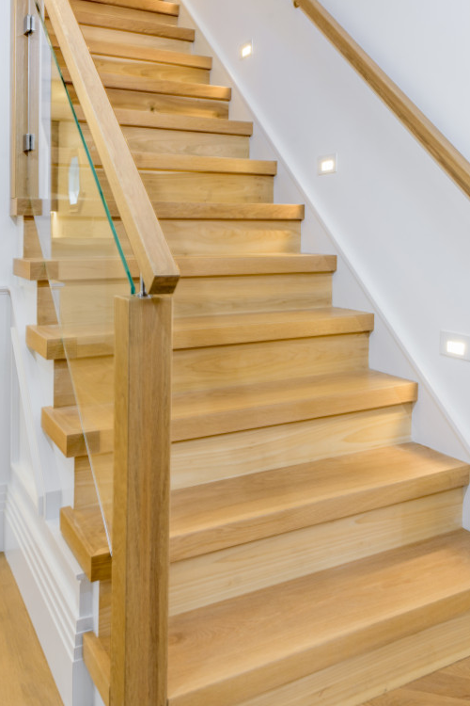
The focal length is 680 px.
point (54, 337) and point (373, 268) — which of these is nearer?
point (54, 337)

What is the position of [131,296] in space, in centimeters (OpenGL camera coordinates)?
(-19, 10, -121)

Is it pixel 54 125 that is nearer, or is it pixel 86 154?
pixel 86 154

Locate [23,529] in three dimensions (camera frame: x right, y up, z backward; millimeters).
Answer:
(-672, -558, -2188)

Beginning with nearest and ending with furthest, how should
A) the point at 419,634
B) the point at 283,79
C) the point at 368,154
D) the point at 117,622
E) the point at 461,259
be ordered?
the point at 117,622 → the point at 419,634 → the point at 461,259 → the point at 368,154 → the point at 283,79

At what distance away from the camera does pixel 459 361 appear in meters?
2.15

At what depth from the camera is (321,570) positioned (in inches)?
72.3

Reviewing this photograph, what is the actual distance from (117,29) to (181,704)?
11.0 feet

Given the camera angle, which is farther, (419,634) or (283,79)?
(283,79)

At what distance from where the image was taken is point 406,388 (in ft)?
7.37

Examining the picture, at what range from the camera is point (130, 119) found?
294 cm

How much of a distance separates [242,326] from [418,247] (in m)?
0.67

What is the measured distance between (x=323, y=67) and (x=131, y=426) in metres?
2.10

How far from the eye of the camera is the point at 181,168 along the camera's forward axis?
284 cm

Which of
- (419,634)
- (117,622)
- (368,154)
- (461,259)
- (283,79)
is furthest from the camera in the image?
(283,79)

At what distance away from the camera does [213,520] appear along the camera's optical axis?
167cm

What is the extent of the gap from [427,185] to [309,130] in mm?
841

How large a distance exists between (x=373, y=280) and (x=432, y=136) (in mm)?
657

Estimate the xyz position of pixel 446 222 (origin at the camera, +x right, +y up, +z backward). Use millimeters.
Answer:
(682, 419, -2150)

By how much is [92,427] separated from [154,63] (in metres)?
2.61

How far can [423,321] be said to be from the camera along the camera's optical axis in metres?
2.29

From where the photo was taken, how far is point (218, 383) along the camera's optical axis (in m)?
2.19

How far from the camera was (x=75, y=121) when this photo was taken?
1.56m
